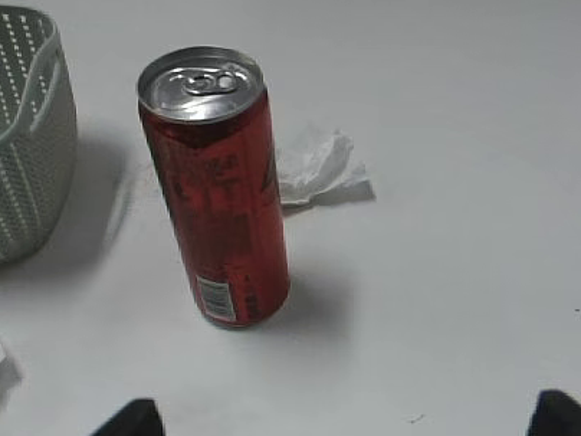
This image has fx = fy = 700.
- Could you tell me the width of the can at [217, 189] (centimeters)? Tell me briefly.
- Best guess: 5.3 centimeters.
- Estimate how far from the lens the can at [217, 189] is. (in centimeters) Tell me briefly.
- Roughly 31.5 centimeters.
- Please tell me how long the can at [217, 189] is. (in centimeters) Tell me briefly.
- 14.6 centimeters or so.
